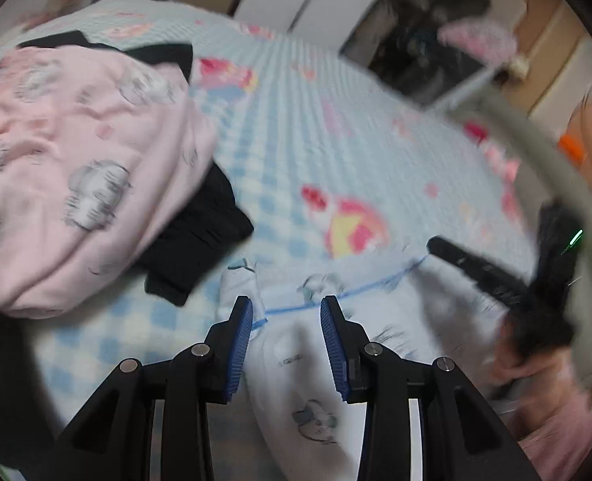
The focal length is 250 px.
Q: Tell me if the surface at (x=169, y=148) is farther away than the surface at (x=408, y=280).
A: no
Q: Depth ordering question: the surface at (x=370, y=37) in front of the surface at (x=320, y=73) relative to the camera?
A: no
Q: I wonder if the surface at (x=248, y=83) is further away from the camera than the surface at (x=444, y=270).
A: yes
